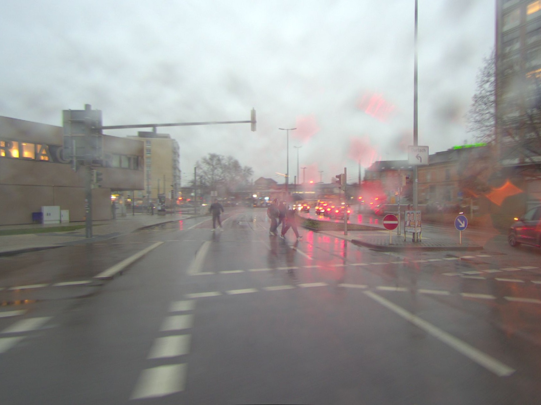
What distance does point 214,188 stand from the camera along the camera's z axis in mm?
52428

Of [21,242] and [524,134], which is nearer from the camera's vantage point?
[21,242]

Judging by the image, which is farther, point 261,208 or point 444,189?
point 261,208

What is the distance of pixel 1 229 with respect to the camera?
1921 cm

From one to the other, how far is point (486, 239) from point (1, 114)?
3052 centimetres

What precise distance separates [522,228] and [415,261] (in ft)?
13.0

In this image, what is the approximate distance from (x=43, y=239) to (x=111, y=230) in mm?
5195

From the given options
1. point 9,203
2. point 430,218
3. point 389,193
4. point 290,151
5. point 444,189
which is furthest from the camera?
point 290,151

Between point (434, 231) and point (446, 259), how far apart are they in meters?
1.14

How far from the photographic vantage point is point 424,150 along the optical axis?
13697 mm

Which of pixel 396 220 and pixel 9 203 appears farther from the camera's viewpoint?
pixel 9 203

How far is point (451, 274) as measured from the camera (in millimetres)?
12980

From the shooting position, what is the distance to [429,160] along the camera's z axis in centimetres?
1354

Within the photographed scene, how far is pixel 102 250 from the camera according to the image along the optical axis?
10.3 m

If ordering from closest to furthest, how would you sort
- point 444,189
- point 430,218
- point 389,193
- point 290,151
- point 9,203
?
point 430,218, point 444,189, point 9,203, point 389,193, point 290,151

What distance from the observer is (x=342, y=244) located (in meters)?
13.0

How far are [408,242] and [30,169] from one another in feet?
88.6

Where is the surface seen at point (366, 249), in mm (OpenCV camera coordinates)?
(3705, 1755, 12788)

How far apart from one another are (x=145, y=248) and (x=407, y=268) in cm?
927

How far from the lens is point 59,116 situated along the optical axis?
640 inches

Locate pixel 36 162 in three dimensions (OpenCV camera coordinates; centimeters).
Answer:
(-1798, -299, 2592)

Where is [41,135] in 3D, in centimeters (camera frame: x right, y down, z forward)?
(-1779, -503, 2616)

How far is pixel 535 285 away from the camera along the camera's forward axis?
263 inches
